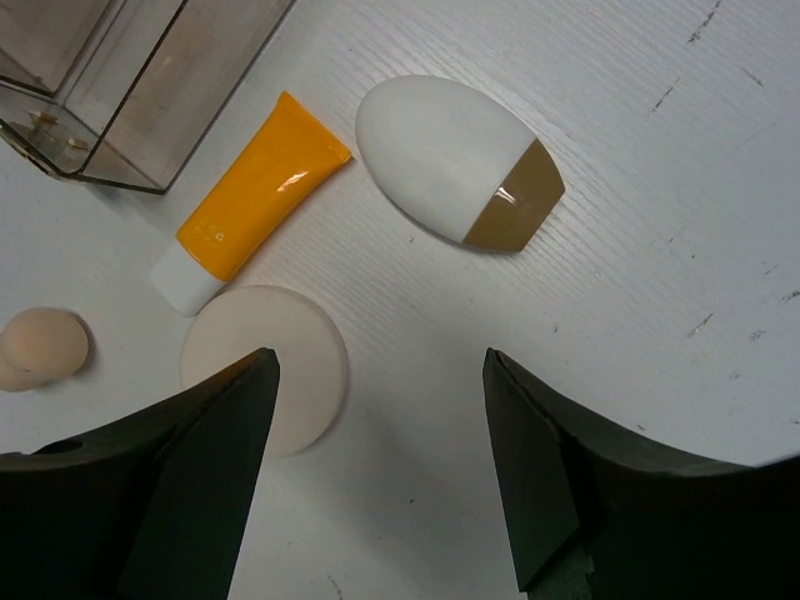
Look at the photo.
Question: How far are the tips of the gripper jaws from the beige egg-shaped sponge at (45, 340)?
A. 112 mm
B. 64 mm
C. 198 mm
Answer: C.

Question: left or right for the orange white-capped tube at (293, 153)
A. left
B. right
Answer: A.

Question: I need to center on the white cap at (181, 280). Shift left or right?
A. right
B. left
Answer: B.

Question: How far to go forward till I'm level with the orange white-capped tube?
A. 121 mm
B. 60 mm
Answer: A.

